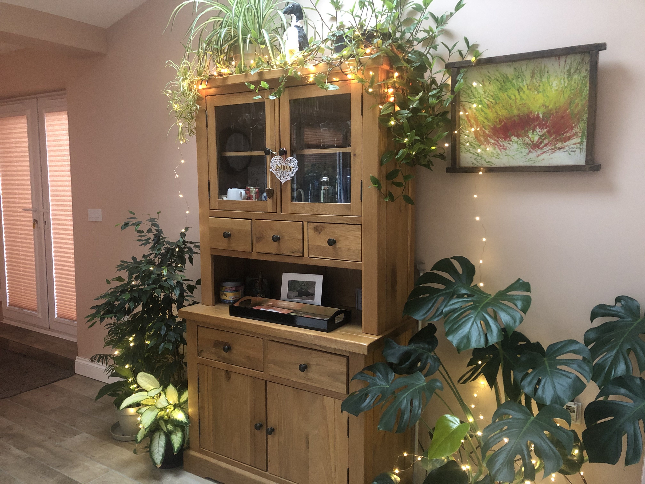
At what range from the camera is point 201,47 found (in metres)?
2.29

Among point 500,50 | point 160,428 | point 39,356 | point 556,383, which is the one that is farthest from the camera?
point 39,356

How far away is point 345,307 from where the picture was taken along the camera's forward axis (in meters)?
2.42

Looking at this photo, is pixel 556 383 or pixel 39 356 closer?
pixel 556 383

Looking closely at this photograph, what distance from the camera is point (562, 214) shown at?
6.44ft

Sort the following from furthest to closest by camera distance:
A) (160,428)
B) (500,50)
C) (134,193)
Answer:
1. (134,193)
2. (160,428)
3. (500,50)

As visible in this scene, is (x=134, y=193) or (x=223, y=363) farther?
(x=134, y=193)

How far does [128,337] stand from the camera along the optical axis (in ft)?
8.68

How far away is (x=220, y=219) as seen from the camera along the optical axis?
2381 mm

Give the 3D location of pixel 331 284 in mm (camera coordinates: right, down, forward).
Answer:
(42, 201, 2457)

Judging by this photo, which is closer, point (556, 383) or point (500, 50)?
point (556, 383)

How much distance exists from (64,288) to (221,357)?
2.41 m

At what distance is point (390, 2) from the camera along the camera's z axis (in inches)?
77.6

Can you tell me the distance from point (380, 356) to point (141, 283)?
1.26 metres

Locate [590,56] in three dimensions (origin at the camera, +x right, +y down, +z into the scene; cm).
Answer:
(94, -65, 181)

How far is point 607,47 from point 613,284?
0.84 m

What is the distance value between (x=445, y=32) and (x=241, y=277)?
4.94 feet

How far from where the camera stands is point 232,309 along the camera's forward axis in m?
2.31

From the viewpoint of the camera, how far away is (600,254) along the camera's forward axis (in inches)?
75.3

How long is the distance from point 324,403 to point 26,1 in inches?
104

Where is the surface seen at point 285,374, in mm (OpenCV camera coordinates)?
(-154, 552, 2158)

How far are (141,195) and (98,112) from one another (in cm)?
67

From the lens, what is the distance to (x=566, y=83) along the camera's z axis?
73.8 inches
